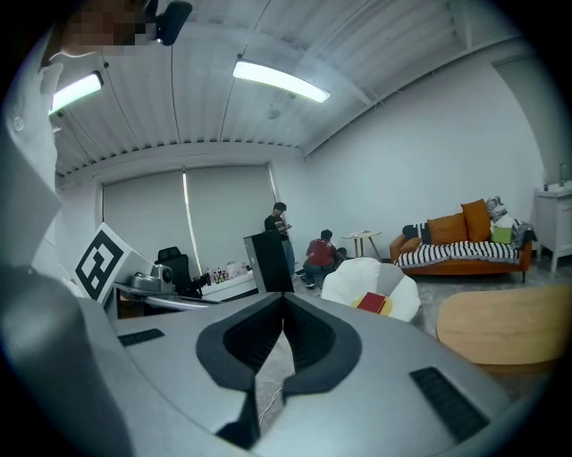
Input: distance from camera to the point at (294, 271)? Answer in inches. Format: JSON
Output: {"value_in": 103.5}
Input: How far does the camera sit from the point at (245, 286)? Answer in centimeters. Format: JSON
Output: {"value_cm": 223.3}
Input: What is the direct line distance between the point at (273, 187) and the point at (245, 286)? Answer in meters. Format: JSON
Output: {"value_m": 2.117}
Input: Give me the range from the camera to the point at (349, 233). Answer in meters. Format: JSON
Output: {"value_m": 2.727}
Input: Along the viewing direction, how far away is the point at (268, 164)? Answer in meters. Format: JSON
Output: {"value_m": 2.917}
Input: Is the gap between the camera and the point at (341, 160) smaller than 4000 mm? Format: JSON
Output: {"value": true}
